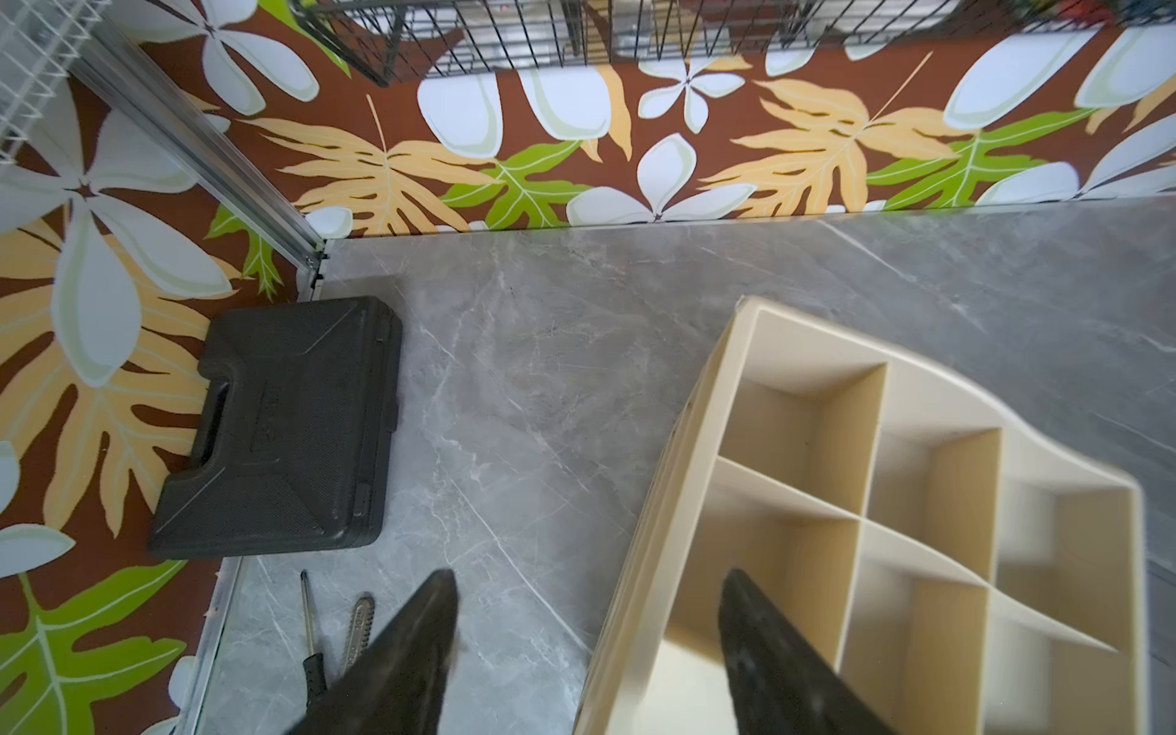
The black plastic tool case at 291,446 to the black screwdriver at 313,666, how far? approx 17.8 cm
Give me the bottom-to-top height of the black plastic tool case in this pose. It stands 6.4 cm high.
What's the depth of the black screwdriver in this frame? 35.6 cm from the camera.
